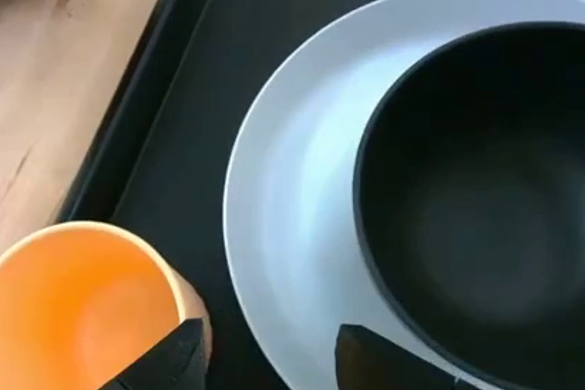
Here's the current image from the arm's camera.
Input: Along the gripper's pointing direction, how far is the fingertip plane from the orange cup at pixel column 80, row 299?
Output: 13 centimetres
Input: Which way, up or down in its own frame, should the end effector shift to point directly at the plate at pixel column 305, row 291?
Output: Down
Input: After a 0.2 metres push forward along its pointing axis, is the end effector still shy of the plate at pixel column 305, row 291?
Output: No
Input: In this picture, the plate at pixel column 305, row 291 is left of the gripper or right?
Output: Right
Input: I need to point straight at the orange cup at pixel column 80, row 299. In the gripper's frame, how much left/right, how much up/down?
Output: Left 9 centimetres, then down 5 centimetres
